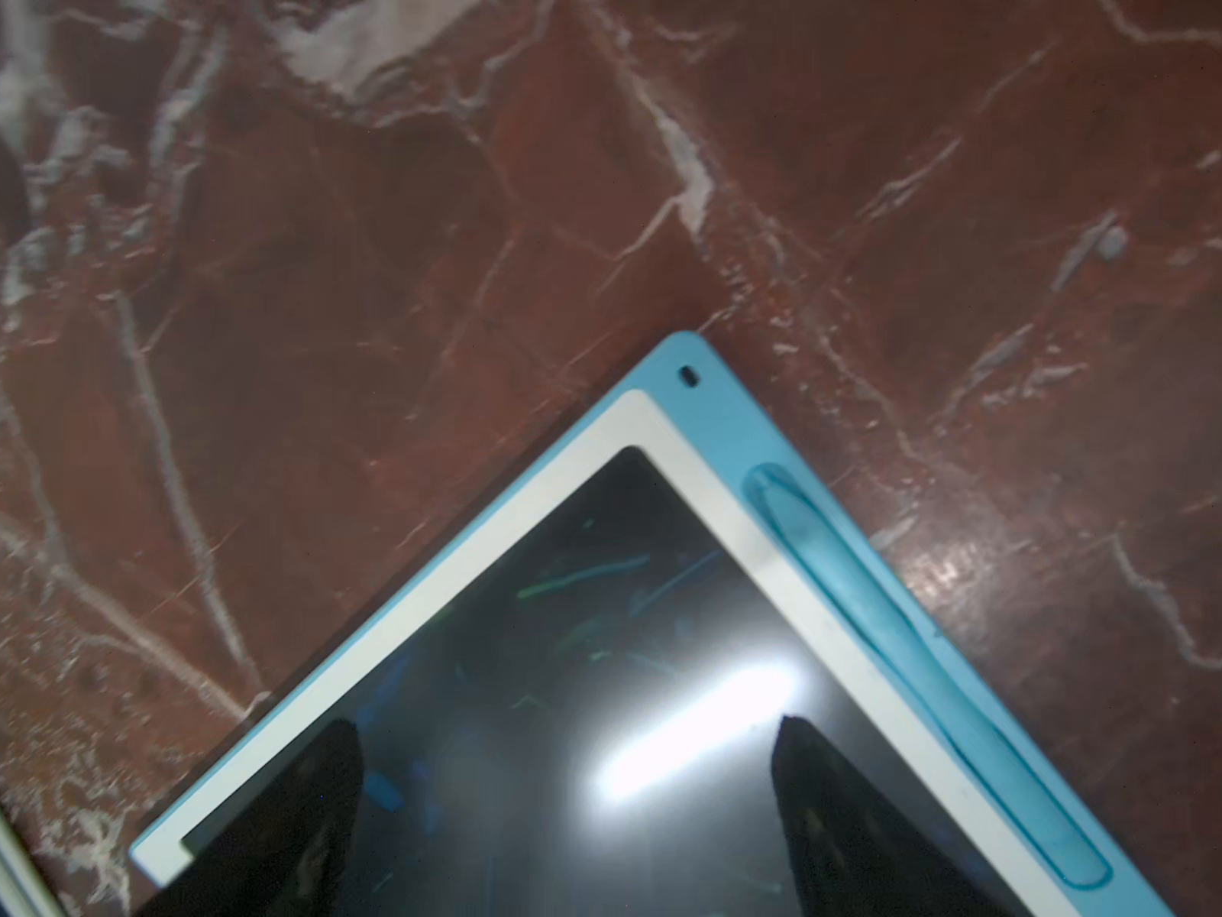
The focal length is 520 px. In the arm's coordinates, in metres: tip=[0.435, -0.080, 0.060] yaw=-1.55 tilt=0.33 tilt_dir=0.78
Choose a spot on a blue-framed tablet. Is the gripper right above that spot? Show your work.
Blue-framed tablet: at (665, 603)
Where the gripper would land: (604, 621)
Offset right in the picture: about 0.015 m
Offset up in the picture: about 0.007 m
Picture right, in the arm's axes = (cos(yaw), sin(yaw)) = (cos(-1.55), sin(-1.55)) = (0.021, -1.000)
Picture up, in the arm's axes = (-sin(yaw), cos(yaw)) = (1.000, 0.021)
Move = offset right * picture right + offset up * picture up = 0.015 * (0.021, -1.000) + 0.007 * (1.000, 0.021) = (0.007, -0.015) m
New position = tip + move = (0.435, -0.080) + (0.007, -0.015) = (0.442, -0.095) m
Distance to move = sqrt(0.007^2 + (-0.015)^2) = 0.017 m
Lined up (within 0.02 m)? 0.017 < 0.02, so yes
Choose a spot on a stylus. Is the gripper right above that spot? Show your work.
Stylus: at (798, 523)
Where the gripper would land: (604, 621)
Offset right in the picture: about 0.044 m
Offset up in the picture: about 0.030 m
Picture right, in the arm's axes = (cos(yaw), sin(yaw)) = (cos(-1.55), sin(-1.55)) = (0.021, -1.000)
Picture up, in the arm's axes = (-sin(yaw), cos(yaw)) = (1.000, 0.021)
Move = offset right * picture right + offset up * picture up = 0.044 * (0.021, -1.000) + 0.030 * (1.000, 0.021) = (0.031, -0.043) m
New position = tip + move = (0.435, -0.080) + (0.031, -0.043) = (0.466, -0.123) m
Distance to move = sqrt(0.031^2 + (-0.043)^2) = 0.053 m
Lined up (within 0.02 m)? 0.053 >= 0.02, so no
